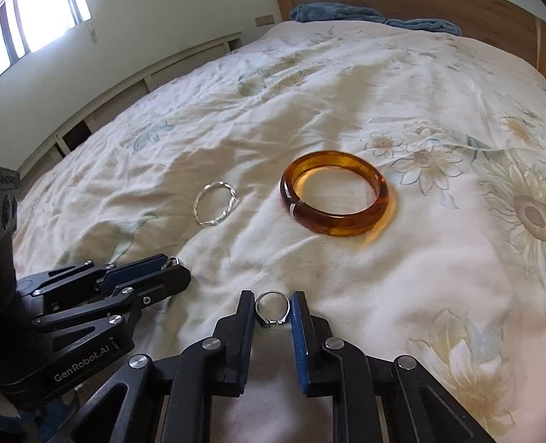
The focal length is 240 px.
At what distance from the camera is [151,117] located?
43.2 cm

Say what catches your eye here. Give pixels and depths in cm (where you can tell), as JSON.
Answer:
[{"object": "amber bangle", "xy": [336, 193]}, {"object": "slatted radiator cover", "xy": [130, 81], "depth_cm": 106.6}, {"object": "thin twisted silver bracelet", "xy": [215, 204]}, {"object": "small stone", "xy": [274, 309], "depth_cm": 11.9}]

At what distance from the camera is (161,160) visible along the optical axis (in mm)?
237

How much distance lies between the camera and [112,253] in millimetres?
164

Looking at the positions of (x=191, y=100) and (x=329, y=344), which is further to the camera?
(x=191, y=100)

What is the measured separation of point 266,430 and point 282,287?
0.078m

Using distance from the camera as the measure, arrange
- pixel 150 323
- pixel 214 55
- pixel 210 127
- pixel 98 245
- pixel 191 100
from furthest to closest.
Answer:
pixel 214 55 > pixel 191 100 > pixel 210 127 > pixel 98 245 > pixel 150 323

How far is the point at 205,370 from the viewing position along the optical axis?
0.063m

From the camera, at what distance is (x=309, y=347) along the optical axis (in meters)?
0.077

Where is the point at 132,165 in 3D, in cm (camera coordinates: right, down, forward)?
(-16.8, -7.0, 24.6)

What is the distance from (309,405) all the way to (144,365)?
2.91 inches

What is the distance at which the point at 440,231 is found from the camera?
0.403ft

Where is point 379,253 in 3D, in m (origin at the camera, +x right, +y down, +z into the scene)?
(0.063, 0.018, 0.131)

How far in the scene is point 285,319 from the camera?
11.4 centimetres

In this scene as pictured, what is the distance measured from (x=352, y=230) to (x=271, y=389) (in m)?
0.102

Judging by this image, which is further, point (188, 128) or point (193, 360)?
point (188, 128)

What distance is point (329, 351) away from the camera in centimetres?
7.2

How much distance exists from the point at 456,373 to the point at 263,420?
0.095 meters
